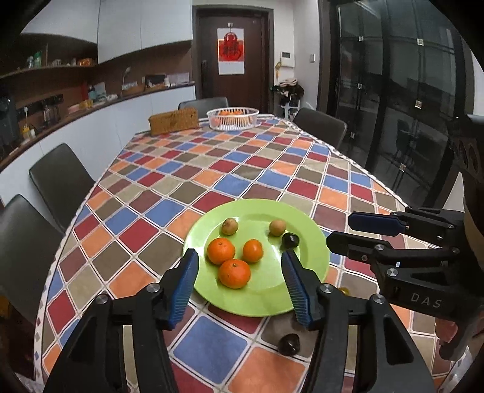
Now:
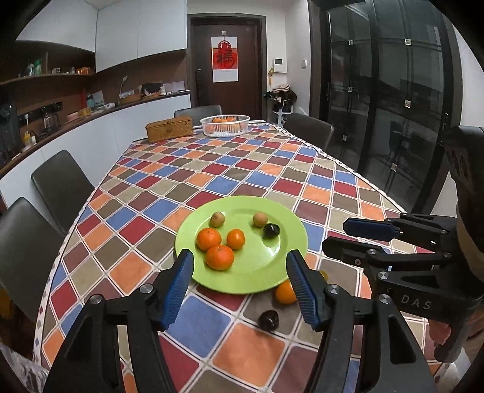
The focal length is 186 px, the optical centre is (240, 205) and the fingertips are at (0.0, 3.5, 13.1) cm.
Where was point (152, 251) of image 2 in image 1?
[156, 262]
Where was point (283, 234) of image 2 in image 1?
[303, 245]
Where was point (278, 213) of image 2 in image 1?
[296, 220]
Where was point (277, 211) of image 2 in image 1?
[295, 218]
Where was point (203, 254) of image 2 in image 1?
[215, 269]
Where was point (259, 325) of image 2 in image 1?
[279, 349]
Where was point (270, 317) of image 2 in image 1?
[290, 342]
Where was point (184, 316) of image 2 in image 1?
[195, 338]
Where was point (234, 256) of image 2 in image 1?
[250, 272]
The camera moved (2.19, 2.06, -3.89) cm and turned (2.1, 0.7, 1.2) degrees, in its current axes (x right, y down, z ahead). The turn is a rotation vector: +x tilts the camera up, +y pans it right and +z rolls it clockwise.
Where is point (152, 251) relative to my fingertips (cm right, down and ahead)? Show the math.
Match in image 1: (156, 262)
Lens distortion: large, but it has little effect on this depth
Without the rotation = (156, 262) rotated by (-2.1, -0.7, -1.2) degrees = (154, 272)
Shift in y = 272 - 251 = 21 px
Pixels from centre = 272 - 205 = 67 px
Depth = (focal length * move down - pixels from centre * move ahead) / shift = (186 * 2.06 - 67 * (-3.89)) / 21 = (383.16 - (-260.63)) / 21 = 643.79 / 21 = 30.7 cm
Right of the camera ≈ -16.0 cm
Down from the camera ≈ 8.5 cm
Offset = (right, down, depth) - fingertips = (-16.0, 8.5, 30.7) - (0.0, 3.5, 13.1) = (-16.0, 5.0, 17.6) cm
Between the fingers? no
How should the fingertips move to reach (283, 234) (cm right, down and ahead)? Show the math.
Match in image 1: (303, 245)
Lens distortion: too large to triangulate
Estimated depth ≈ 31.9 cm
Right of the camera ≈ 7.6 cm
Down from the camera ≈ 5.0 cm
Offset = (right, down, depth) - fingertips = (7.6, 5.0, 31.9) - (0.0, 3.5, 13.1) = (7.6, 1.5, 18.8) cm
Between the fingers? no
